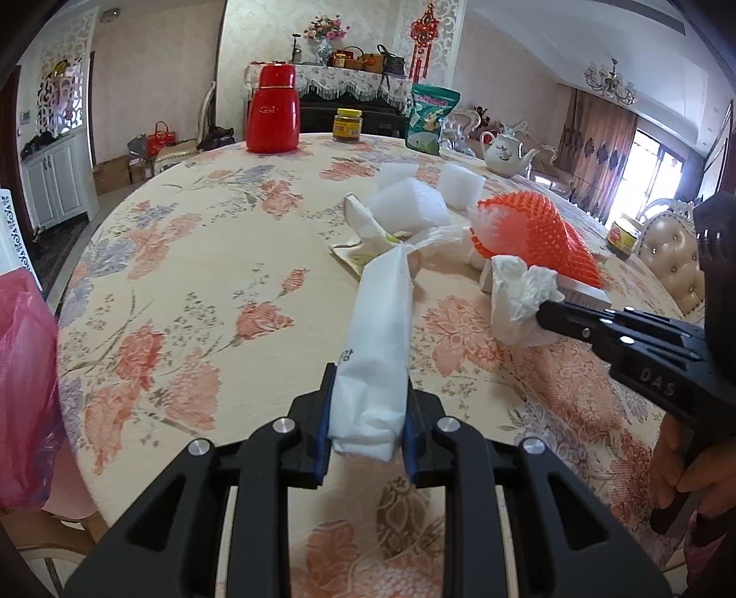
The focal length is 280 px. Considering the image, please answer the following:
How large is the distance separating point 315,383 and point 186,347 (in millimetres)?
95

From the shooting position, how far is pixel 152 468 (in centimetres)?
9.9

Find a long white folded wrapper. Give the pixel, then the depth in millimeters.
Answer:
(377, 340), 105 millimeters

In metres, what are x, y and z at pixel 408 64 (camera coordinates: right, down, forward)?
(0.419, -2.395, 2.076)

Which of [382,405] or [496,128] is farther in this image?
[496,128]

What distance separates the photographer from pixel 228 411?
138mm

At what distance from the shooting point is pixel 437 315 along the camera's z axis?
0.23 m

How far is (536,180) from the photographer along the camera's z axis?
10.972 ft

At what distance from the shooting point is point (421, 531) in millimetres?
103

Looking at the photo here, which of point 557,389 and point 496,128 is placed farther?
point 496,128

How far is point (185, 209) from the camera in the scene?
0.32 meters

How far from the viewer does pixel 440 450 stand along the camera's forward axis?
70mm

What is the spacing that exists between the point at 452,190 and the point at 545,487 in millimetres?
450

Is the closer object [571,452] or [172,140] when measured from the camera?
[571,452]

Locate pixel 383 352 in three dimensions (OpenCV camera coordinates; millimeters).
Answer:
(6, 18, 101)

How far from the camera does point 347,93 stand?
2071 millimetres

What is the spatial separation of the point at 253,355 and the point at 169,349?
6.5cm

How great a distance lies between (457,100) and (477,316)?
82.1 centimetres
